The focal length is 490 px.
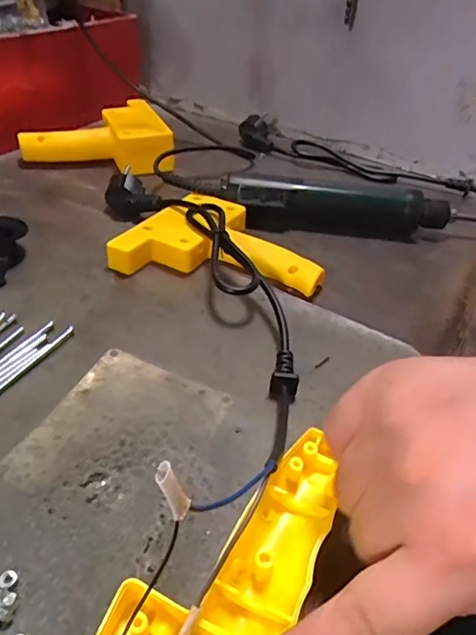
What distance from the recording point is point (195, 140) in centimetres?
63.2

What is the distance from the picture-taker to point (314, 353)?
334 millimetres

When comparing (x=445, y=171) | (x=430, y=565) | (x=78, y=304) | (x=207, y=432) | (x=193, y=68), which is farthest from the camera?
(x=193, y=68)

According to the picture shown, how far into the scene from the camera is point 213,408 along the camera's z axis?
287 millimetres

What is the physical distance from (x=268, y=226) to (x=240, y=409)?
0.748 ft

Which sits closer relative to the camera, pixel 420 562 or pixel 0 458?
pixel 420 562

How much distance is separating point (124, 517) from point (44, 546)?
0.036m

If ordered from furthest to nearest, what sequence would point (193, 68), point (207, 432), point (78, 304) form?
1. point (193, 68)
2. point (78, 304)
3. point (207, 432)

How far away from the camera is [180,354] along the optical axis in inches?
12.90

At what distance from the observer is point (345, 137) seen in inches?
24.97

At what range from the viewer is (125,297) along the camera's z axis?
365mm

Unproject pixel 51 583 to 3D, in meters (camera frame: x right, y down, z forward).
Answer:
(-0.080, 0.114, 0.209)

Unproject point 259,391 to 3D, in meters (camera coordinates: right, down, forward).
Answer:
(0.014, 0.046, 0.303)

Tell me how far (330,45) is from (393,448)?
55.6cm

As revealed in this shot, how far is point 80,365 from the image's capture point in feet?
1.011

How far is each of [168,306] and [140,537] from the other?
0.596ft

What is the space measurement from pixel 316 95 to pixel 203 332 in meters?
0.411

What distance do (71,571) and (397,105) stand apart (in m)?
0.790

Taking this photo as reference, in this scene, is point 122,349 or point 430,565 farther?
point 122,349

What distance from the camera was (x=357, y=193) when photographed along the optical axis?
0.462 meters

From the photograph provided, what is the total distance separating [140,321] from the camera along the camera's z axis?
1.136 ft

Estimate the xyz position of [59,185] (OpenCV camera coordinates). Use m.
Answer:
(-0.190, -0.140, 0.519)

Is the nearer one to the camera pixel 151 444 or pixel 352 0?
pixel 151 444
